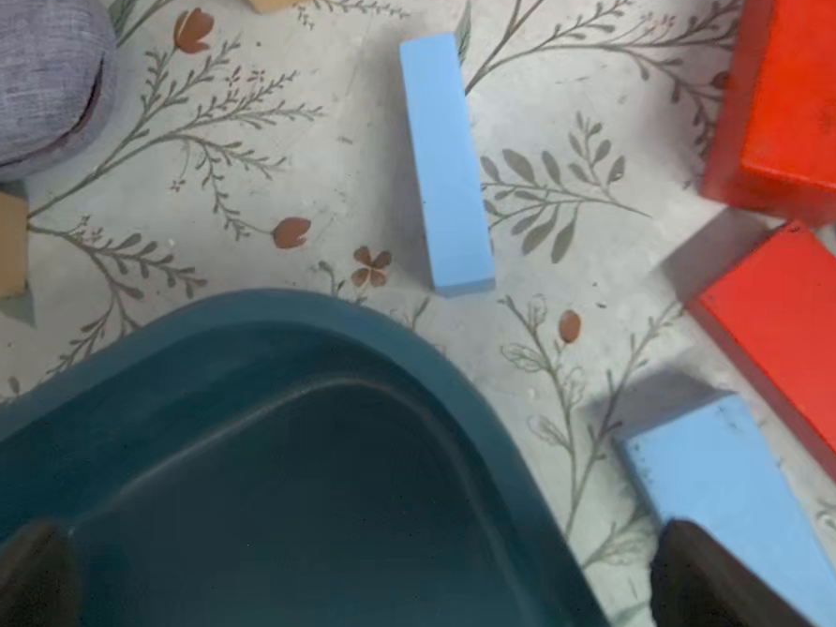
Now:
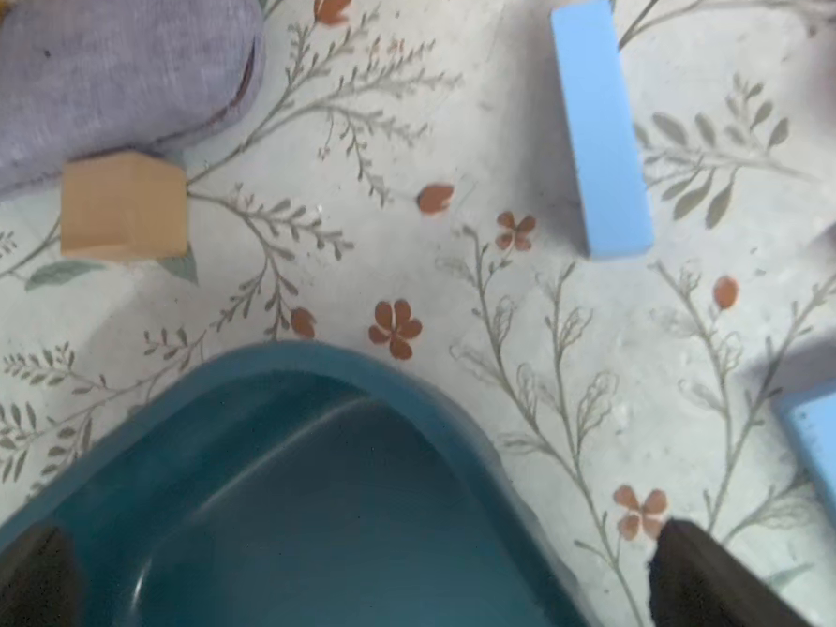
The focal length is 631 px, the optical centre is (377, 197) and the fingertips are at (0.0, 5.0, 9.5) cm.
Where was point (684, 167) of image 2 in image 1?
[532, 203]
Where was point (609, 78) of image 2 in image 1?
[454, 112]
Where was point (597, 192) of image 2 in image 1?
[440, 226]
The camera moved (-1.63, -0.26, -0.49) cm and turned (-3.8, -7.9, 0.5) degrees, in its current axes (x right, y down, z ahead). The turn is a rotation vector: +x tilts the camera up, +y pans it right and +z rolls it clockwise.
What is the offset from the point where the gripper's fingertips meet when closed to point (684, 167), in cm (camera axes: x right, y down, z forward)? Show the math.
Same point in image 1: (532, 203)
Lens distortion: small
With the camera's turn undone = (532, 203) rotated by (3.8, 7.9, -0.5) degrees = (628, 159)
Shift in x = 628 - 684 = -56 px
Pixels from centre = 628 - 377 = 251 px
Depth = (focal length × move right - pixels from centre × move ahead) / shift = (631 × (-1.63) - 251 × (-0.49)) / (-56) = (-1028.53 - (-122.99)) / (-56) = -905.54 / (-56) = 16.2 cm
Right of the camera = (x - centre x) × depth / focal length = (684 - 377) × 16.2 / 631 = 7.9 cm
Down from the camera = (y - centre y) × depth / focal length = (167 - 197) × 16.2 / 631 = -0.8 cm
Offset = (right, down, depth) - fingertips = (7.9, -0.8, 16.2) - (0.0, 5.0, 9.5) = (7.9, -5.8, 6.7) cm
Between the fingers? no
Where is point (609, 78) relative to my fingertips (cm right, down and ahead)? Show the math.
Same point in image 1: (454, 112)
Lens distortion: small
With the camera's turn undone = (454, 112) rotated by (3.8, 7.9, -0.5) degrees = (545, 65)
Shift in x = 545 - 609 = -64 px
Pixels from centre = 545 - 377 = 168 px
Depth = (focal length × move right - pixels from centre × move ahead) / shift = (631 × (-1.63) - 168 × (-0.49)) / (-64) = (-1028.53 - (-82.32)) / (-64) = -946.21 / (-64) = 14.8 cm
Right of the camera ≈ 5.5 cm
Down from the camera ≈ -2.6 cm
Offset = (right, down, depth) - fingertips = (5.5, -2.6, 14.8) - (0.0, 5.0, 9.5) = (5.5, -7.6, 5.3) cm
Between the fingers? no
